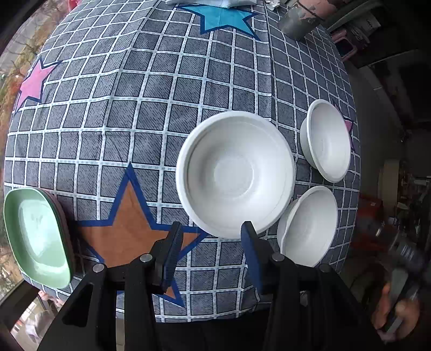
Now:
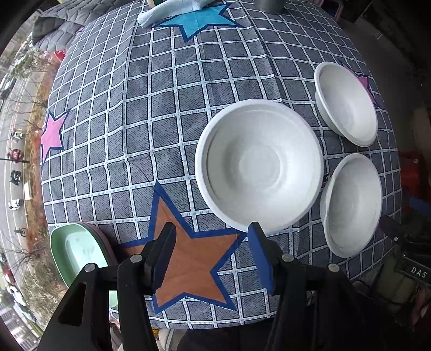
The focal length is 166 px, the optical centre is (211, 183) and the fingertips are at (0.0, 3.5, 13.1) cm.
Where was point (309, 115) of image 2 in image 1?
[290, 140]
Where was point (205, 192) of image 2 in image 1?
[182, 188]
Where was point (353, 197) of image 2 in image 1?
[307, 223]
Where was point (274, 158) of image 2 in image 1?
[248, 171]
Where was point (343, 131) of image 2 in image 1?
[316, 163]
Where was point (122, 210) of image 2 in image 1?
[86, 185]
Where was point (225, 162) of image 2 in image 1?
[203, 163]
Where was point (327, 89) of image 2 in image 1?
[314, 123]
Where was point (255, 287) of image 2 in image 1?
[205, 287]
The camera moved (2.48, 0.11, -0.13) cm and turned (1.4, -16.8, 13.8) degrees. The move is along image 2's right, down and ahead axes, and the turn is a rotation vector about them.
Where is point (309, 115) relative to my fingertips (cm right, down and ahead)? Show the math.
Match in image 1: (290, 140)
Lens distortion: too large to triangulate
Depth by eye: about 19.2 cm
Right of the camera: about 13.9 cm
Down from the camera: about -9.8 cm
From the fingertips = (right, down, depth) - fingertips = (13.9, -9.8, 19.2) - (0.0, 3.5, 13.1) = (13.9, -13.3, 6.1) cm
Between the fingers? no
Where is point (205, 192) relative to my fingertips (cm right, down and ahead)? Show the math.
Match in image 1: (182, 188)
Lens distortion: small
Corrected for the turn = (182, 188) rotated by (-1.4, 16.8, -13.8) degrees = (233, 193)
Shift in x = 233 - 205 = 28 px
Pixels from centre = 233 - 211 = 22 px
Depth = (focal length * move right - pixels from centre * move ahead) / shift = (166 * 2.48 - 22 * (-0.13)) / 28 = (411.68 - (-2.86)) / 28 = 414.54 / 28 = 14.8 cm
Right of the camera = (x - centre x) * depth / focal length = (205 - 211) * 14.8 / 166 = -0.5 cm
Down from the camera = (y - centre y) * depth / focal length = (192 - 183) * 14.8 / 166 = 0.8 cm
From the fingertips = (right, down, depth) - fingertips = (-0.5, 0.8, 14.8) - (0.0, 3.5, 13.1) = (-0.5, -2.7, 1.7) cm
Between the fingers? no
